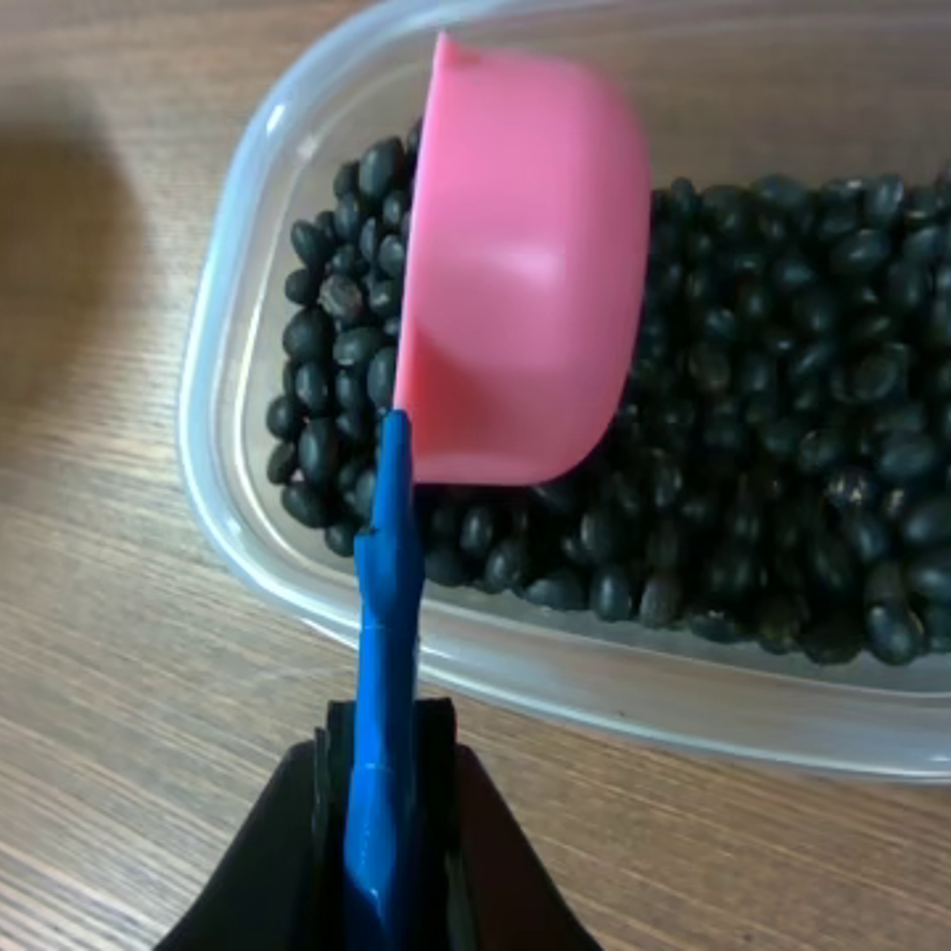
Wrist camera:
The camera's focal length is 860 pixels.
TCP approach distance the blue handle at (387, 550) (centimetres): 0.7
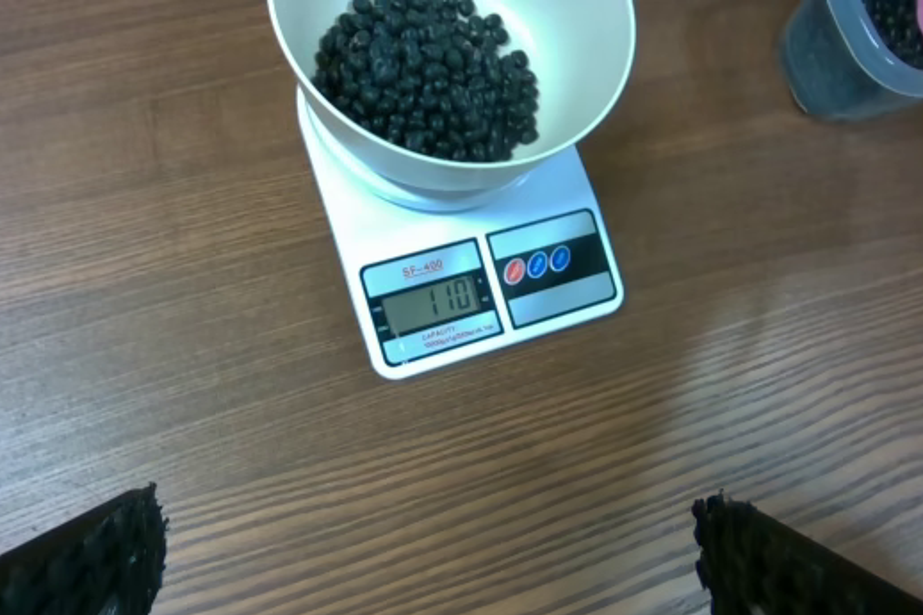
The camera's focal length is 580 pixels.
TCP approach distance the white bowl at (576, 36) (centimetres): 26.7
